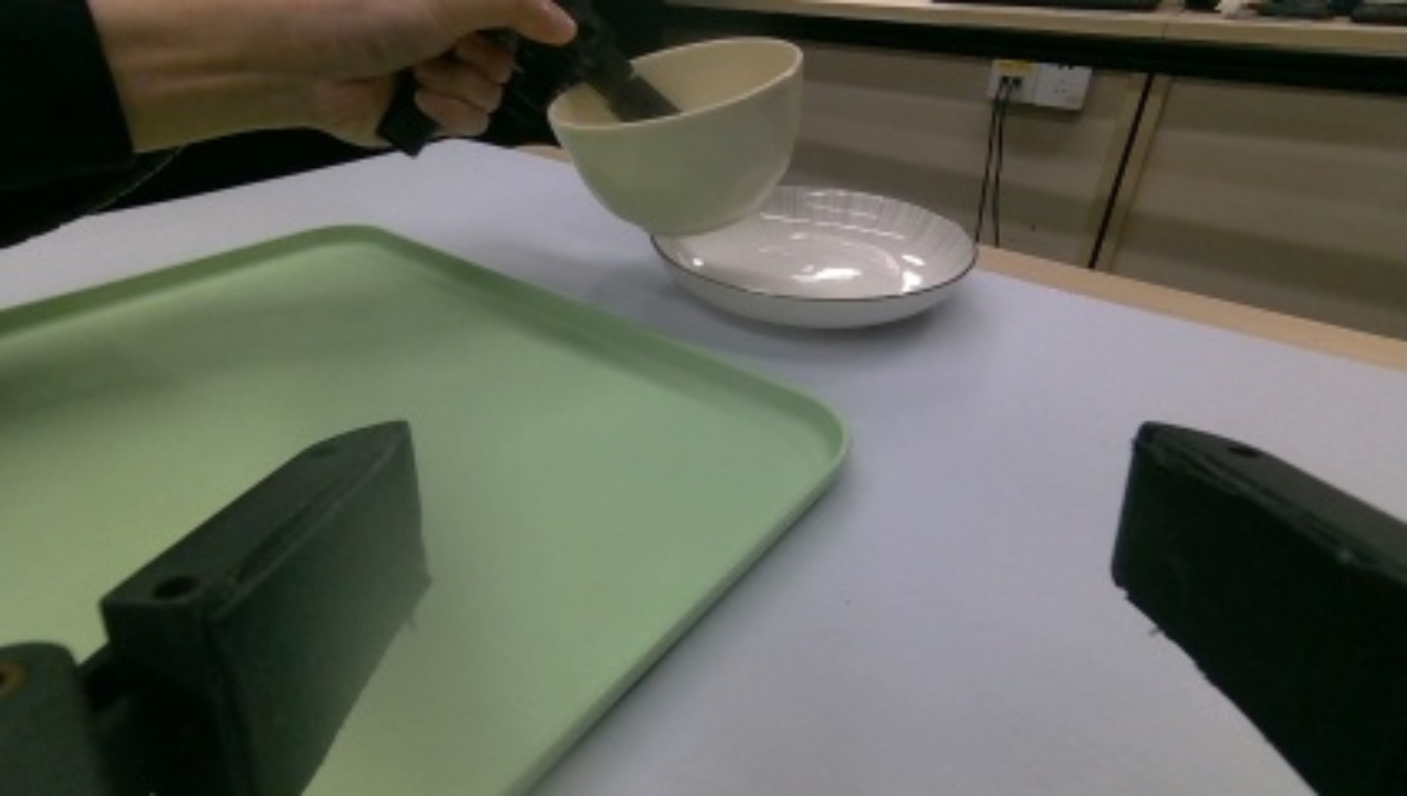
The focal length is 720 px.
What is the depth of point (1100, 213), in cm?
142.9
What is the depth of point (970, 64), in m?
1.460
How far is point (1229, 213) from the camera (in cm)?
130.7
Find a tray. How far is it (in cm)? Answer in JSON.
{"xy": [628, 462], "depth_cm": 27.1}
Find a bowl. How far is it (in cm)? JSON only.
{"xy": [681, 170], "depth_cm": 31.0}
